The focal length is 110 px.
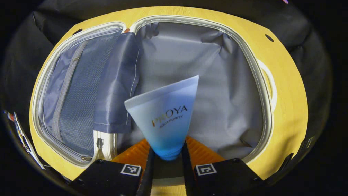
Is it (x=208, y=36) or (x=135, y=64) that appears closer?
(x=135, y=64)

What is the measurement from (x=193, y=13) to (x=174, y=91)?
17.42 inches

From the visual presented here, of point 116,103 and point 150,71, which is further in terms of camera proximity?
point 150,71

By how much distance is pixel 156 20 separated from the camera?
0.159m

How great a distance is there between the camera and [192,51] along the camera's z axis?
19.9cm

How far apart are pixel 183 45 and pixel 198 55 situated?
3.9cm

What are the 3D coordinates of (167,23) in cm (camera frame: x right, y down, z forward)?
(-1.0, -16.2, 16.7)

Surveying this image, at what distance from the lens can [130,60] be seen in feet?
0.435

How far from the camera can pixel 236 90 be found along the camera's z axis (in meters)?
0.168

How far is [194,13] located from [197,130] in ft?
1.516

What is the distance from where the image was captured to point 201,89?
0.179 meters

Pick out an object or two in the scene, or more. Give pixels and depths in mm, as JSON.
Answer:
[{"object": "open suitcase", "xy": [261, 103], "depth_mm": 119}, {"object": "tube", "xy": [165, 117], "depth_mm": 80}]

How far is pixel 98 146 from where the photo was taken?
3.23 inches

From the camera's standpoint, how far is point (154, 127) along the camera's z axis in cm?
8.1

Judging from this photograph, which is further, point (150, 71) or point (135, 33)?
point (150, 71)

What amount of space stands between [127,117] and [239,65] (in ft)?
0.640

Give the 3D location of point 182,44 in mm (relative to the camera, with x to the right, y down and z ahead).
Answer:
(19, -123, 201)

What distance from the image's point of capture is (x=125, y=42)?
0.124m
